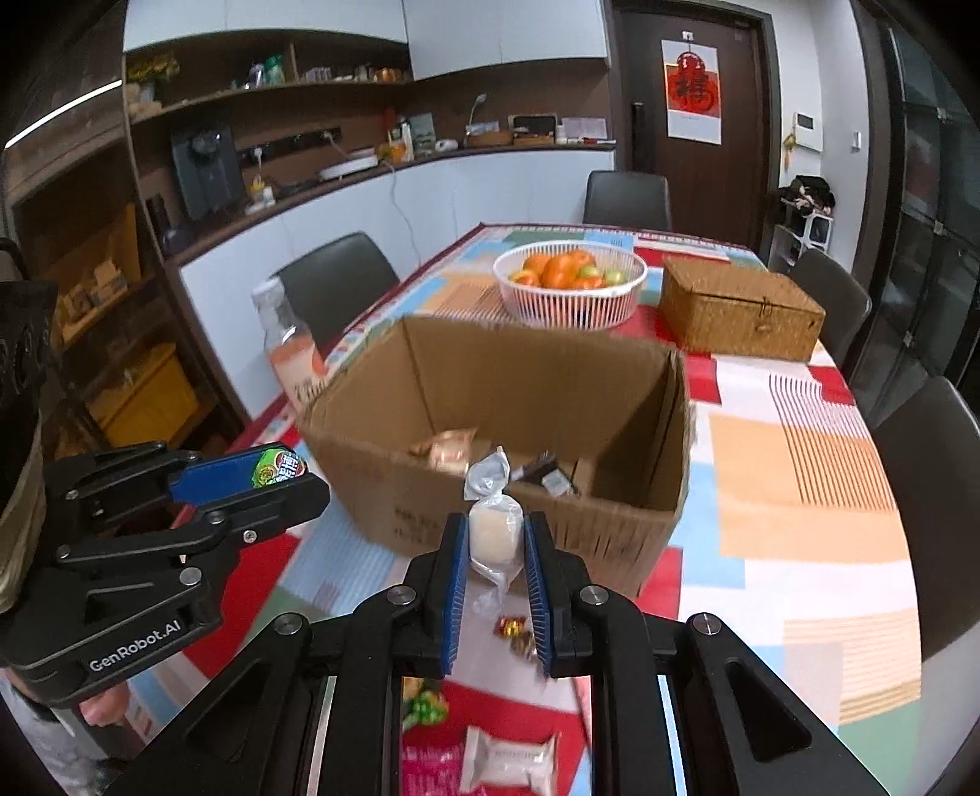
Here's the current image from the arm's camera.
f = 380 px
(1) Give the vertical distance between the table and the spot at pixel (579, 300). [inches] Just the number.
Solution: 2.3
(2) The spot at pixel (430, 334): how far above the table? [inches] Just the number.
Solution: 5.3
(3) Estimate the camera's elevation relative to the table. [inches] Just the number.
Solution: 11.4
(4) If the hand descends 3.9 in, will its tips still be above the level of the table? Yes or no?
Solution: yes
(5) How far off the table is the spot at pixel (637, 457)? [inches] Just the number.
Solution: 1.5
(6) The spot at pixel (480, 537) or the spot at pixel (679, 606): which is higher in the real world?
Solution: spot at pixel (480, 537)
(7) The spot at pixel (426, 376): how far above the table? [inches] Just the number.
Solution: 3.5
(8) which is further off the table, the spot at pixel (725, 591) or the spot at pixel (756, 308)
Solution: spot at pixel (756, 308)
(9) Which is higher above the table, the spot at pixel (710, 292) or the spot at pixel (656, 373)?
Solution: spot at pixel (656, 373)
